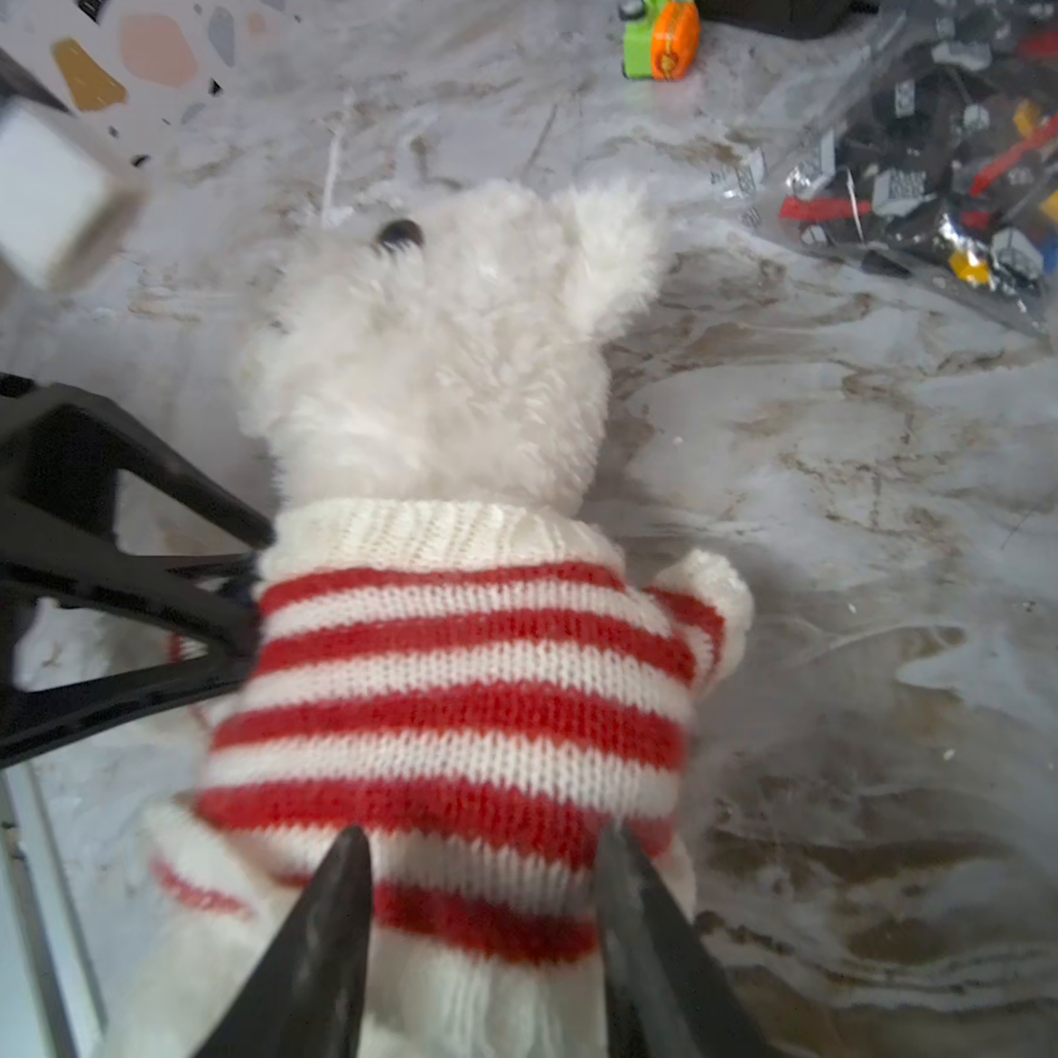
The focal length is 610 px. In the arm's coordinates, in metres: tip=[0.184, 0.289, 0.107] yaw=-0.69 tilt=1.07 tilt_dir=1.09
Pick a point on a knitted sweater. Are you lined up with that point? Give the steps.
Knitted sweater: at (463, 709)
Where the gripper would land, going straight down: (494, 861)
Gap right in the picture ~ -0.004 m
Gap up in the picture ~ 0.022 m
Picture right, in the arm's axes = (cos(yaw), sin(yaw)) = (cos(-0.69), sin(-0.69)) = (0.771, -0.637)
Picture up, in the arm's axes = (-sin(yaw), cos(yaw)) = (0.637, 0.771)
Move = gap right * picture right + gap up * picture up = -0.004 * (0.771, -0.637) + 0.022 * (0.637, 0.771) = (0.011, 0.020) m
Goal = tip + move = (0.184, 0.289) + (0.011, 0.020) = (0.195, 0.309) m
Distance to move = sqrt(0.011**2 + 0.020**2) = 0.023 m
Lined up (within 0.02 m)? 0.023 >= 0.02, so no
